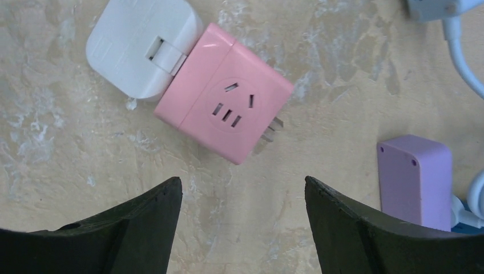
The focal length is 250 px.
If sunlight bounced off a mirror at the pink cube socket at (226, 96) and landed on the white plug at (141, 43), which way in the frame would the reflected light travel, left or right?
left
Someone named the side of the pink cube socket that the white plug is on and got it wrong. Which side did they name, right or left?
right
